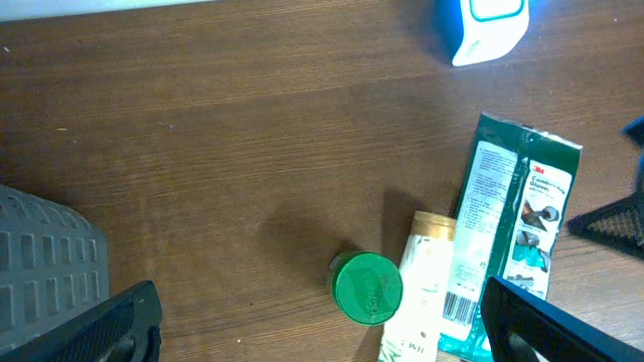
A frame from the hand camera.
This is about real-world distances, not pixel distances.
Input: How far is the spot at pixel (195, 131) from the spot at pixel (293, 256)? Roughly is fine.
Output: ~20 centimeters
Input: Who is nearer to the camera, the spot at pixel (195, 131) or the spot at pixel (387, 290)?
Output: That's the spot at pixel (387, 290).
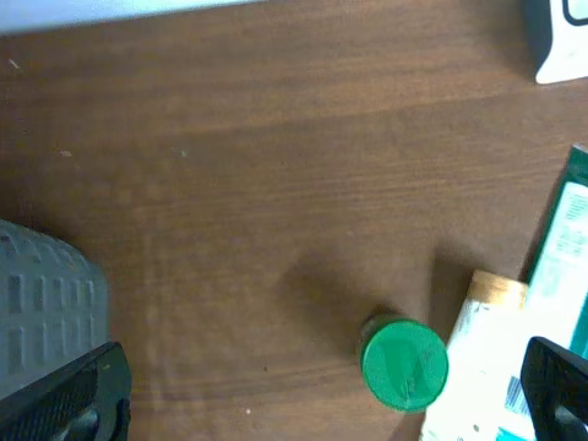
Input: How far is the spot at pixel (543, 201) from the spot at pixel (270, 261)? Roughly is fine.
Output: ~28 centimeters
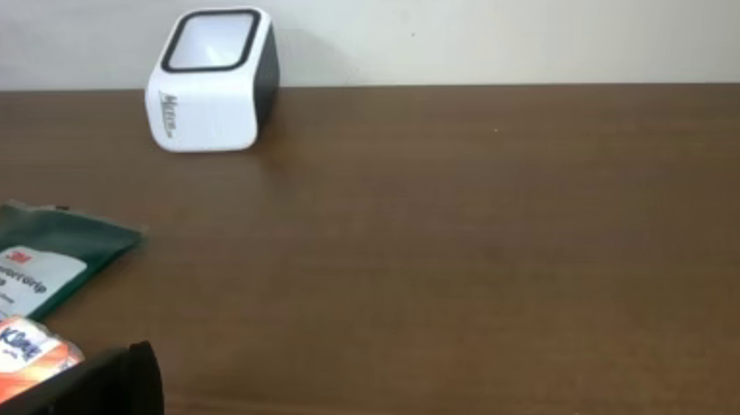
Input: How far is the spot at pixel (136, 31) from the spot at pixel (292, 286)? Roughly is fine.
Output: ~40 centimeters
